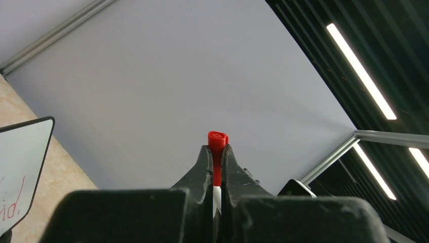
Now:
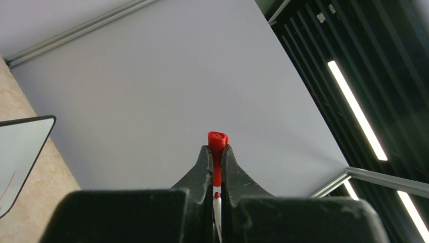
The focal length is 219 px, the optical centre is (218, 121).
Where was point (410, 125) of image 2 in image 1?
[418, 80]
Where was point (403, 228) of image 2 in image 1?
[417, 183]
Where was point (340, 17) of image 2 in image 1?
out of view
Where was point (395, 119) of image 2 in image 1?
[401, 76]
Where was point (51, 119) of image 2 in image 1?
[50, 121]
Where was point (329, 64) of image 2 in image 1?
[328, 27]
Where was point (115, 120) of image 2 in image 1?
[117, 113]
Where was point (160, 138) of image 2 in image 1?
[163, 126]
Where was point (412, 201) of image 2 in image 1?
[424, 155]
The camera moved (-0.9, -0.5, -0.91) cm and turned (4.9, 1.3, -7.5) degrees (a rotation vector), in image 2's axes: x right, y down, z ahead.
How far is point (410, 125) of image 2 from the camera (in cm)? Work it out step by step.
Match in image 1: (418, 80)
Lens distortion: small
Corrected for the turn = (418, 80) rotated by (-4.9, -1.3, 7.5) degrees = (410, 125)
Disparity in x = 410 - 410 = 0 px, too small to triangulate
Depth by eye ≈ 203.3 cm
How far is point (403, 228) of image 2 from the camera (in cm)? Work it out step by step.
Match in image 1: (417, 183)
Lens distortion: small
Corrected for the turn = (417, 183) rotated by (-4.9, -1.3, 7.5) degrees = (403, 228)
Disparity in x = 403 - 403 = 0 px, too small to triangulate
Depth by eye ≈ 266.7 cm
